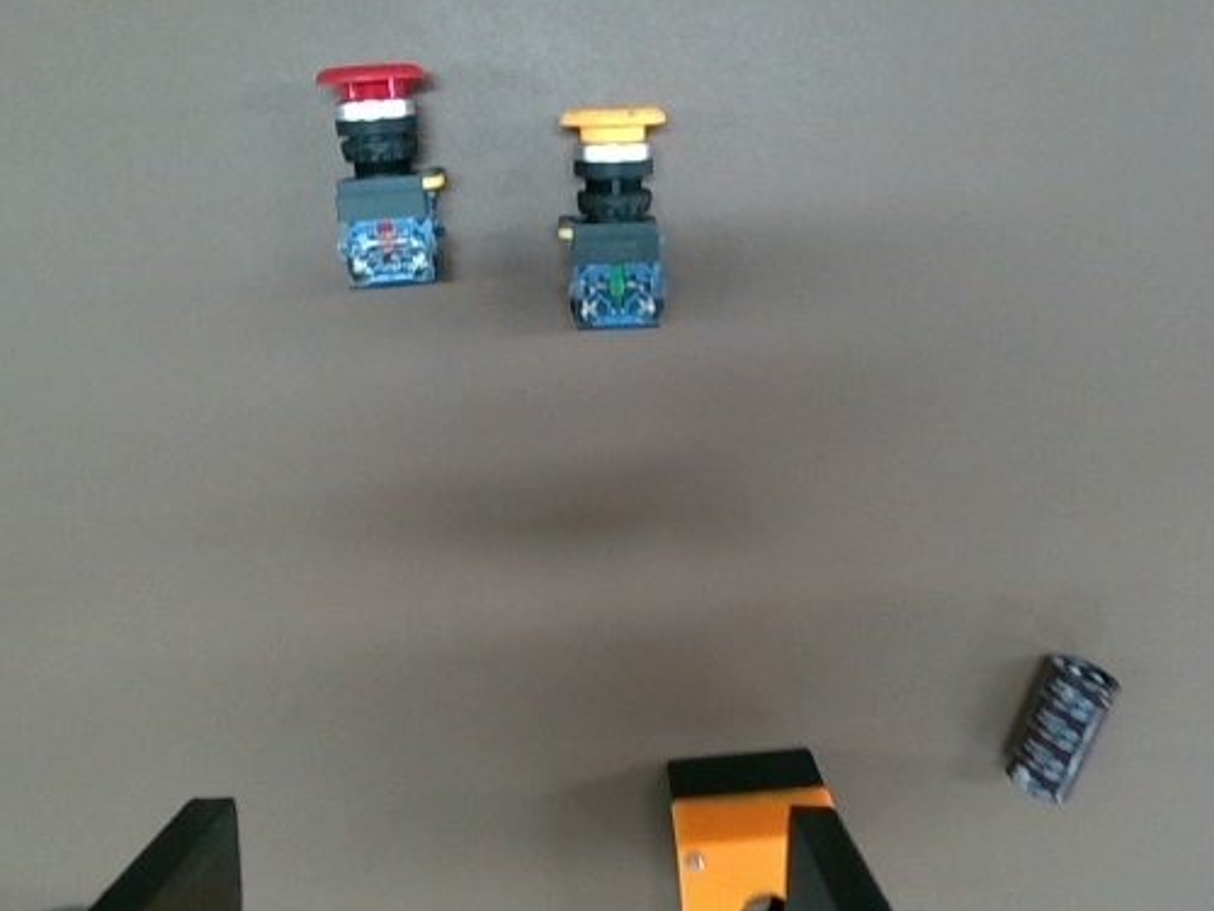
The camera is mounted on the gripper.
Taking its longest dimension, the small black cylinder measures about 6.7 cm.
Of the orange box and the red-capped button @ 384,180, the one nearer the lens is the red-capped button.
A string stretched from the small black cylinder @ 1062,730 to the orange-capped button @ 615,217 would measure 30.4 cm.
